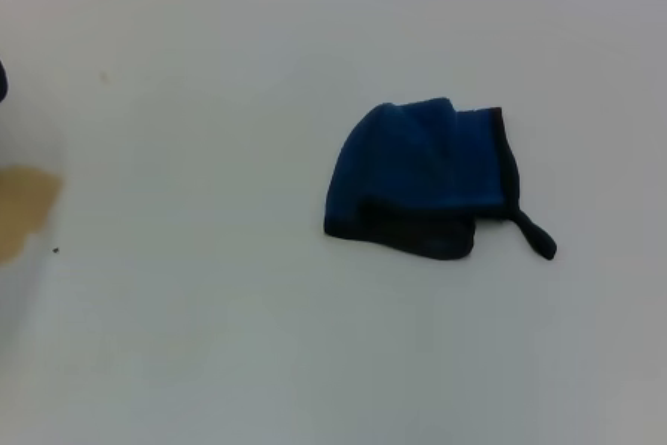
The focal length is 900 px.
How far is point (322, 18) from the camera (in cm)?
72.2
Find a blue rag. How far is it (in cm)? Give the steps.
Pixel: (426, 168)
Endpoints: (332, 180), (518, 178)
Span in pixels = sqrt((518 - 332)^2 + (180 - 178)^2) = 186 px
Actual span: about 12.6 cm
Depth = focal length * actual span / span in pixels = 900 * 12.6 / 186 = 61.0 cm
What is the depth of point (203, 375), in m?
0.551
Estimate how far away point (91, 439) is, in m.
0.530
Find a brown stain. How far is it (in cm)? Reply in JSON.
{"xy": [5, 206], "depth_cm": 62.8}
